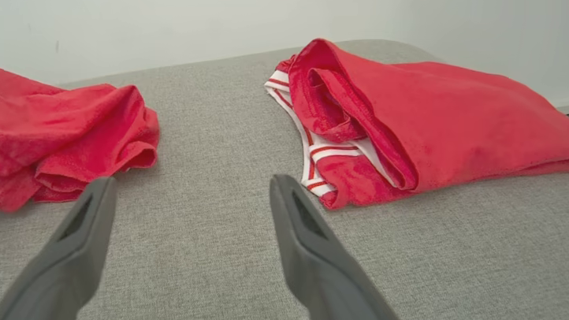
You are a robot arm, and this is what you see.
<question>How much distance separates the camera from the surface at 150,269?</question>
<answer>Somewhere near 21.1 cm.</answer>
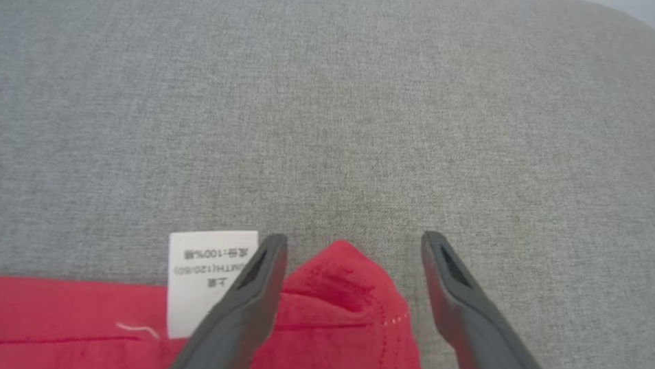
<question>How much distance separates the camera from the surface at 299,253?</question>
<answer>Somewhere near 12.8 cm.</answer>
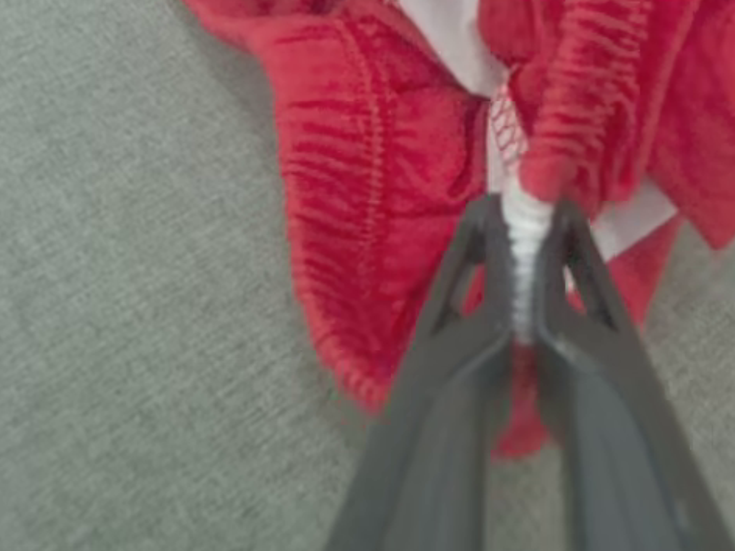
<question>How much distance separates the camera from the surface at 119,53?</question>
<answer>Somewhere near 18.2 cm.</answer>
